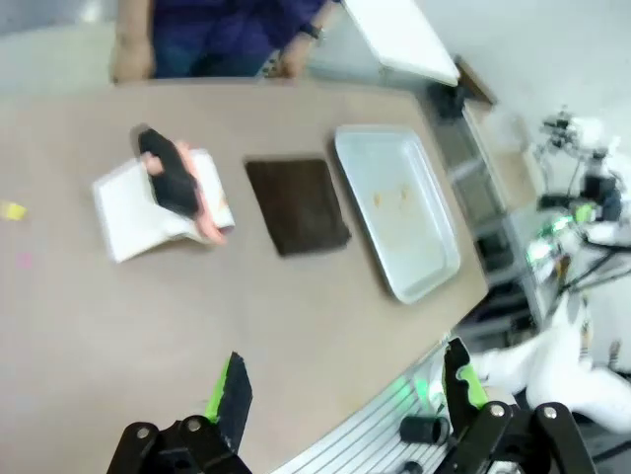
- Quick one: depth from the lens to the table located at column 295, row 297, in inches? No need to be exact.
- The camera is 24 in from the table located at column 295, row 297.
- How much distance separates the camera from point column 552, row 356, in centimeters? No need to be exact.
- Roughly 56 cm from the viewpoint.
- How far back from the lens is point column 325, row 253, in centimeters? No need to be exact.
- Close to 69 cm.
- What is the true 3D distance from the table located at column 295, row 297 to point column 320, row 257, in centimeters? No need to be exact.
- Looks like 10 cm.
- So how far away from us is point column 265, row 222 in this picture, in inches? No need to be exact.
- Approximately 23 in.
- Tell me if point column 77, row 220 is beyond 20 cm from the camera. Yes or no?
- Yes.
